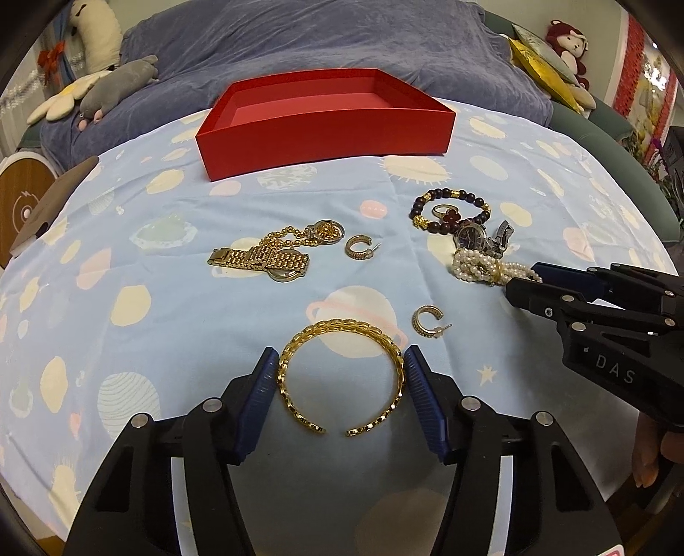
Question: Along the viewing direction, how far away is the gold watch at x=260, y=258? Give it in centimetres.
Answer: Approx. 15.5 centimetres

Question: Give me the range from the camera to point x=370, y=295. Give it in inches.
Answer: Approx. 5.6 inches

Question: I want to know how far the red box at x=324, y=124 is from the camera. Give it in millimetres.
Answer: Approx. 191 millimetres

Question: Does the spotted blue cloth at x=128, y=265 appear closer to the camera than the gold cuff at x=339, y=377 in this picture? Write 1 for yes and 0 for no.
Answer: 0

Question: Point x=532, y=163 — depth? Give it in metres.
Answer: Approx. 0.263 metres

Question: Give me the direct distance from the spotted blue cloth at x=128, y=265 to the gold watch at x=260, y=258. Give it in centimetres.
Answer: Approx. 11.4 centimetres

